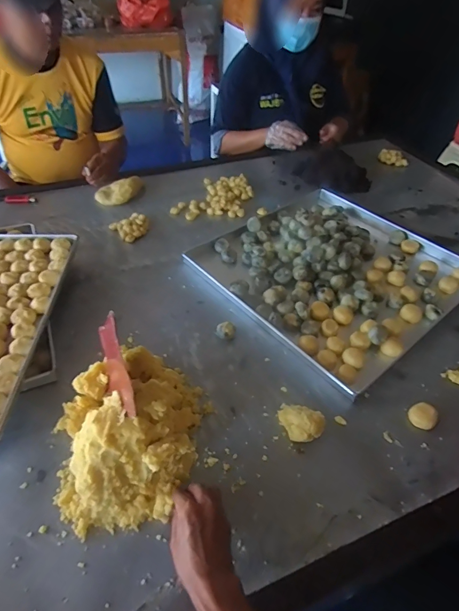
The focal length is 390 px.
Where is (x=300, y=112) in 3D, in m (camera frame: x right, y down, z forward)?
(0.250, -0.684, 1.387)

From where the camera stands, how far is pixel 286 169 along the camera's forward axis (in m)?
1.28

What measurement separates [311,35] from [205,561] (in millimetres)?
1425

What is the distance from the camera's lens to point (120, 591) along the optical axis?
0.48 meters

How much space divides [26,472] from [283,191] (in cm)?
98.8

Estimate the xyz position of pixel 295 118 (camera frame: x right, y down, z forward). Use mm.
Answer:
(235, -664, 1388)

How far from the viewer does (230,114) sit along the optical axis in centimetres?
139.8

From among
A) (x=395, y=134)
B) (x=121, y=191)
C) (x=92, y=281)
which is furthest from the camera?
(x=395, y=134)

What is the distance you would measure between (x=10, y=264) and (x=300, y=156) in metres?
0.92

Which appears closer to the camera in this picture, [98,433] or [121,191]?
[98,433]

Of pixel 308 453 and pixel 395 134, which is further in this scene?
pixel 395 134

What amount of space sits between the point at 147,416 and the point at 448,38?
103.65 inches

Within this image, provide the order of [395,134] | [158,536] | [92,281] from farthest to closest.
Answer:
[395,134], [92,281], [158,536]

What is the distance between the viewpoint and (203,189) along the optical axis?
1169 mm

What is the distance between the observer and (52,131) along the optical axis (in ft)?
4.06

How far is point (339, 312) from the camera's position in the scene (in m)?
0.81

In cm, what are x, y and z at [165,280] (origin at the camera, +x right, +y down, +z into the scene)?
(-14.5, -5.6, 88.7)

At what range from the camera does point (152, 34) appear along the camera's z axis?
2.44 m

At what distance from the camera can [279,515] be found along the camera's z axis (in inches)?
21.49

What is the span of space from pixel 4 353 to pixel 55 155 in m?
0.85

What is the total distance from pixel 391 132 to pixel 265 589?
2.71 m

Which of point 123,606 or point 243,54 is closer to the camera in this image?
point 123,606

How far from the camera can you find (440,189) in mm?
1207
